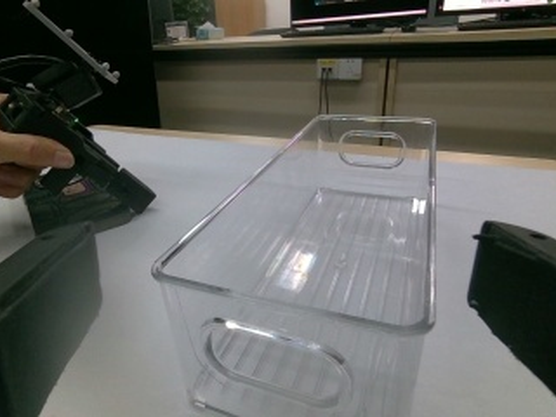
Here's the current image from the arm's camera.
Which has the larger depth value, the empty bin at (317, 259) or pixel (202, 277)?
The empty bin at (317, 259), it's more distant.
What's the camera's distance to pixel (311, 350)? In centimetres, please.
It's 12.5 cm away.
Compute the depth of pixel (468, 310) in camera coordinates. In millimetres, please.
Pixel (468, 310) sits about 226 mm away.
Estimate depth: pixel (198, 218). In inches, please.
Approximately 13.1 in.
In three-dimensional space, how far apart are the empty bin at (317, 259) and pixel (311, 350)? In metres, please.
Roughly 0.149 m.
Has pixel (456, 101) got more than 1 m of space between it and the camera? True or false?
true
